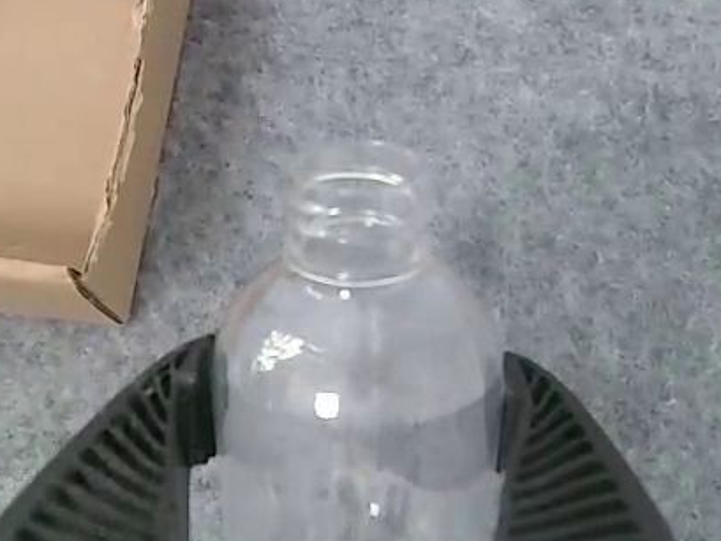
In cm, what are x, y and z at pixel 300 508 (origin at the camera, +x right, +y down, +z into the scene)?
(-1.0, 4.0, 13.6)

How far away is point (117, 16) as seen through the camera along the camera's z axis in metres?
0.274

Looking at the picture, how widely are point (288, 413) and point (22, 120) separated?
0.589 feet

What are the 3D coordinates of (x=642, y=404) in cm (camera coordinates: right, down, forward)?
(8.4, 4.0, 23.8)

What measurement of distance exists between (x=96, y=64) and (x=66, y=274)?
11.2cm

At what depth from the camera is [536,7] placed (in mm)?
281

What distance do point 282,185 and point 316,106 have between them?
0.031m

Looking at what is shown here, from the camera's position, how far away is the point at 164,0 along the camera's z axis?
0.744 feet

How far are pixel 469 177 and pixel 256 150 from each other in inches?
2.78

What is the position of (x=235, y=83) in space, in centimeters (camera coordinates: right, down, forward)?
(-4.2, -6.3, 26.7)

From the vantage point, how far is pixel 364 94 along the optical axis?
268 mm

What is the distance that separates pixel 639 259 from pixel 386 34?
4.51 inches

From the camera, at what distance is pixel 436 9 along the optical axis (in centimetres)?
28.0

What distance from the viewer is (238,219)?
0.252 meters

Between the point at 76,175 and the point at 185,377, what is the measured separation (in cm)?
15.6

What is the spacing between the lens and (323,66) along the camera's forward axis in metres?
0.271

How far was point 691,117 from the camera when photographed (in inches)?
10.61

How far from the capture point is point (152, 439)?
10.8 centimetres
